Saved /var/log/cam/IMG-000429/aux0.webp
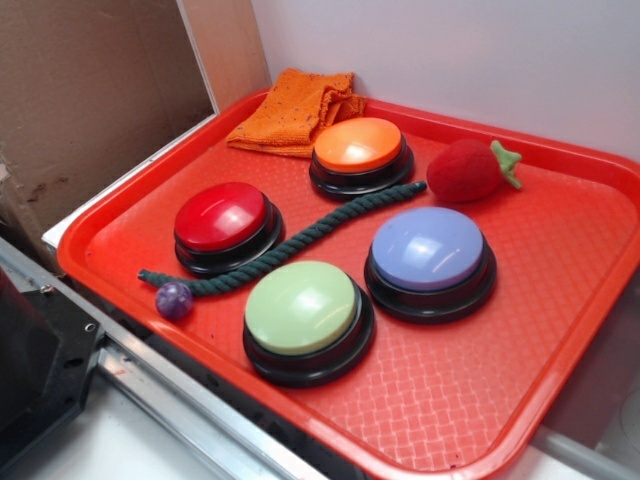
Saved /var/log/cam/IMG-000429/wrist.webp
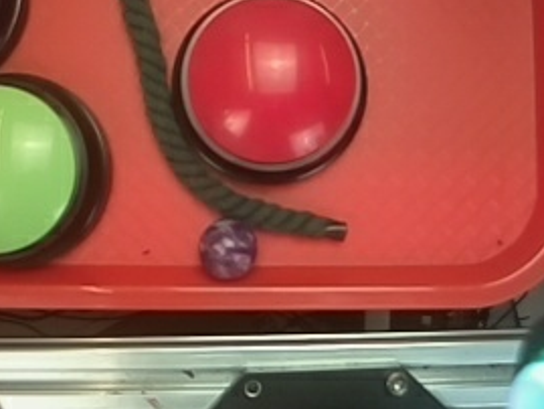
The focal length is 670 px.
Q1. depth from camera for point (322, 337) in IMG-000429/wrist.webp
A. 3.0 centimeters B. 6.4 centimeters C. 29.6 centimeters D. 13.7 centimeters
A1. C. 29.6 centimeters

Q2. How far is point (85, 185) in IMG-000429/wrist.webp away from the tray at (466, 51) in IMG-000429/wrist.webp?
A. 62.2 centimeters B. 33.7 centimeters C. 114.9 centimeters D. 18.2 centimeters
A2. D. 18.2 centimeters

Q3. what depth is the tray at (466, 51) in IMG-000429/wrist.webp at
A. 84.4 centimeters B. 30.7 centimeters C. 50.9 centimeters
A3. B. 30.7 centimeters

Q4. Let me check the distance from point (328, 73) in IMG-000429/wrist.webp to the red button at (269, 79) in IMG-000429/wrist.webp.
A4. 2.5 centimeters.

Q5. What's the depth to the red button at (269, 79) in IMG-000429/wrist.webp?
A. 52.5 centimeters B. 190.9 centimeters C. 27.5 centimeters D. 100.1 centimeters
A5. C. 27.5 centimeters

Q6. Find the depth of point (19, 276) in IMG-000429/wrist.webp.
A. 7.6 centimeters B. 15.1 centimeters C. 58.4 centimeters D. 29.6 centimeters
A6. D. 29.6 centimeters

